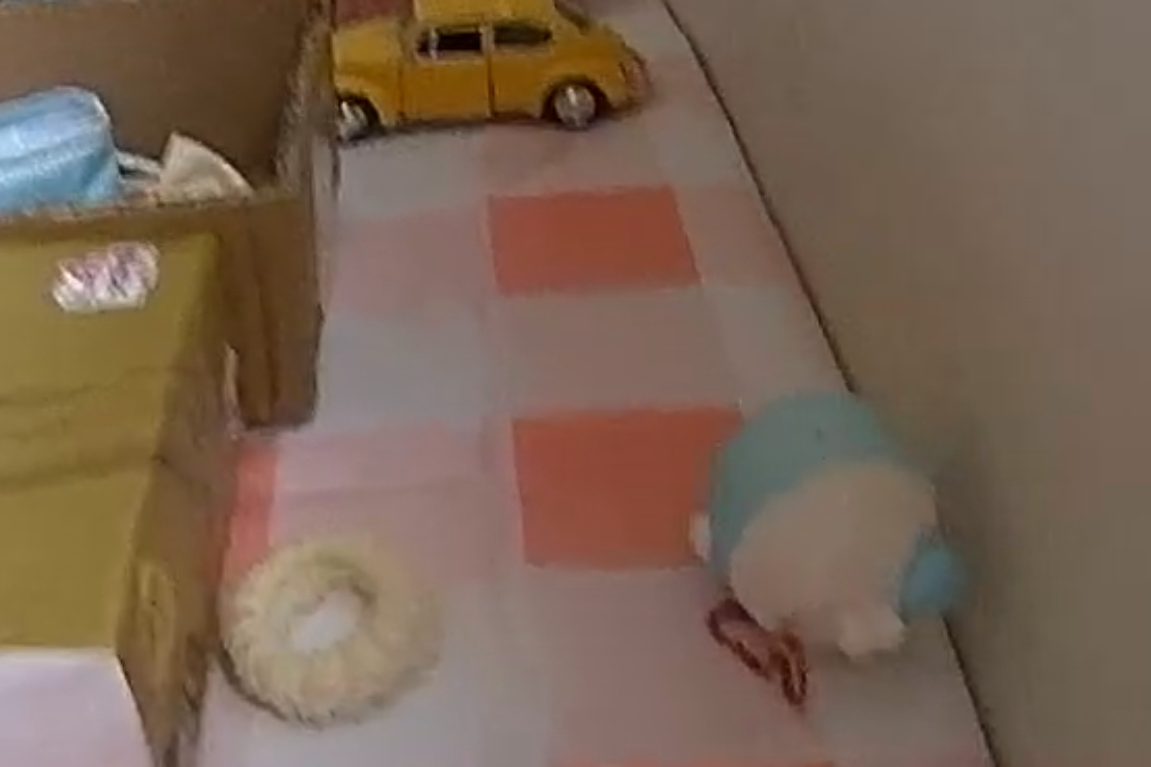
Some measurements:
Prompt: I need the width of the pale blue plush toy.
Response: Probably around 1.8in.

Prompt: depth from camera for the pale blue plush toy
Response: It's 11.0in away.

